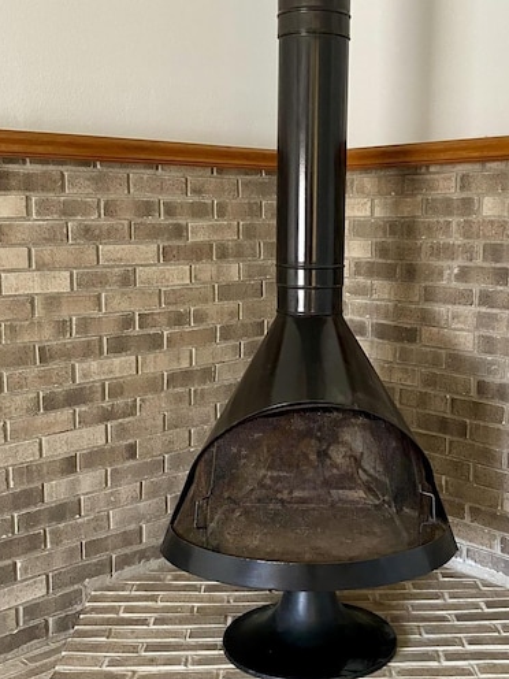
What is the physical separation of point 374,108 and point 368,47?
18 cm

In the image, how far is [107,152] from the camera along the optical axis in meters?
2.29

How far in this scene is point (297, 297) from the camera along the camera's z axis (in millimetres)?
2052

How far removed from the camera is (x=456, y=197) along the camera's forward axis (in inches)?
95.6

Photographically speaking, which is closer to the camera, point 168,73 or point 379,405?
point 379,405

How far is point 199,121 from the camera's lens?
100 inches

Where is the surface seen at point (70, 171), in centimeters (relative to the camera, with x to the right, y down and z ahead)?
(-46, -42, 225)

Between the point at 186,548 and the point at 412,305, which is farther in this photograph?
the point at 412,305

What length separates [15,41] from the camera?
2.14 metres

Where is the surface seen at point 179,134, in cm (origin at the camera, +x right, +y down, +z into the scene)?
(-21, -57, 251)

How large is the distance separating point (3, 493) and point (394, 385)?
117 cm

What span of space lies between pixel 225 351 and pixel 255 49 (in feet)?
2.96

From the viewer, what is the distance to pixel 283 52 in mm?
2057

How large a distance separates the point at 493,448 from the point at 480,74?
1016 millimetres

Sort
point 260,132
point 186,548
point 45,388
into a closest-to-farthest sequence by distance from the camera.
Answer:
point 186,548 → point 45,388 → point 260,132

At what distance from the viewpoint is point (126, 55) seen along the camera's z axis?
7.74ft

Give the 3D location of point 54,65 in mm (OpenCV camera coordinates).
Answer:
(-487, -669, 2213)

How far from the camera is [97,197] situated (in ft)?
7.60

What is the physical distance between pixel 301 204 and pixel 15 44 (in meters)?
0.78

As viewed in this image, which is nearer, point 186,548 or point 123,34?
point 186,548

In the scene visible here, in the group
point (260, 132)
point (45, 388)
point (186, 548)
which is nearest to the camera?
point (186, 548)

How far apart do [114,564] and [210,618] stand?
39 cm

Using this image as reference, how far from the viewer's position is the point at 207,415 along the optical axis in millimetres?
2650
